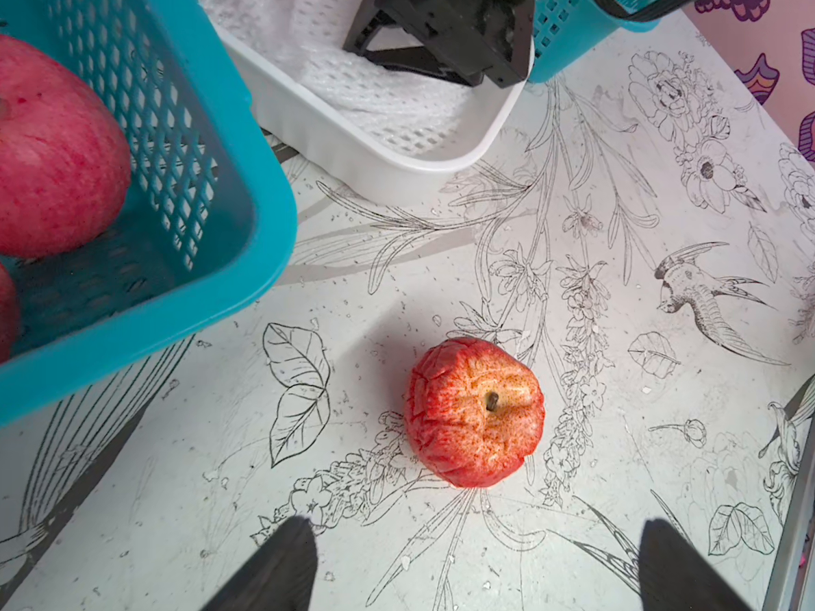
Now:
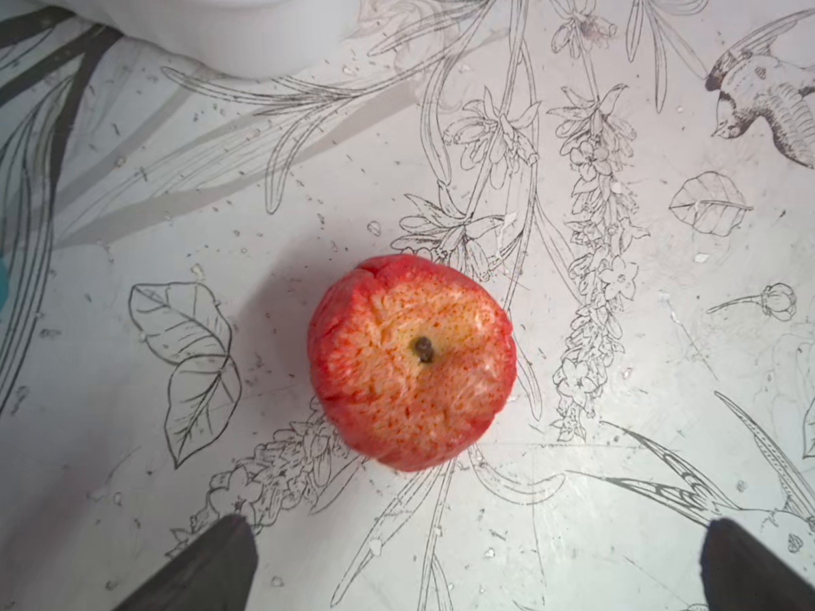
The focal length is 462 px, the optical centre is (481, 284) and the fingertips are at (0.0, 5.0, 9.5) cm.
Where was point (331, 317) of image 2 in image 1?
[439, 367]
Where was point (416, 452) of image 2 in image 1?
[484, 466]
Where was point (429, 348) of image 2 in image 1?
[493, 401]
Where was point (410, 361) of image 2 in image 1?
[483, 407]
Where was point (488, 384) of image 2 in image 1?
[531, 431]
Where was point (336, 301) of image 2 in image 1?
[442, 358]
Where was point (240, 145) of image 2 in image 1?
[358, 243]
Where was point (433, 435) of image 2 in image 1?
[496, 456]
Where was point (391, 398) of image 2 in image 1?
[473, 427]
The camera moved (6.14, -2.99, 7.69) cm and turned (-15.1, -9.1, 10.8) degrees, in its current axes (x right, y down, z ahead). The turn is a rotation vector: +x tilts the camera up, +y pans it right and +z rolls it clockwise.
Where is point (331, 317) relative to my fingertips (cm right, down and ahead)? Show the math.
Match in image 1: (439, 367)
Lens distortion: small
Without the rotation = (439, 367) rotated by (15.1, 9.1, -10.8) degrees = (517, 244)
Disparity in x = 517 - 331 = 186 px
Pixels from centre = 517 - 481 = 36 px
Depth = (focal length * move right - pixels from centre * move ahead) / disparity = (462 * 6.14 - 36 * 7.69) / 186 = (2836.68 - 276.84) / 186 = 2559.84 / 186 = 13.8 cm
Right of the camera = (x - centre x) * depth / focal length = (331 - 481) * 13.8 / 462 = -4.5 cm
Down from the camera = (y - centre y) * depth / focal length = (317 - 284) * 13.8 / 462 = 1.0 cm
Offset = (right, down, depth) - fingertips = (-4.5, 1.0, 13.8) - (0.0, 5.0, 9.5) = (-4.5, -4.0, 4.3) cm
Between the fingers? no
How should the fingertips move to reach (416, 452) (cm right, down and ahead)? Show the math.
Match in image 1: (484, 466)
Lens distortion: small
Without the rotation = (484, 466) rotated by (15.1, 9.1, -10.8) degrees = (577, 328)
Disparity in x = 577 - 416 = 161 px
Pixels from centre = 577 - 481 = 96 px
Depth = (focal length * move right - pixels from centre * move ahead) / disparity = (462 * 6.14 - 96 * 7.69) / 161 = (2836.68 - 738.24) / 161 = 2098.44 / 161 = 13.0 cm
Right of the camera ≈ -1.8 cm
Down from the camera ≈ 4.4 cm
Offset = (right, down, depth) - fingertips = (-1.8, 4.4, 13.0) - (0.0, 5.0, 9.5) = (-1.8, -0.6, 3.5) cm
Between the fingers? no
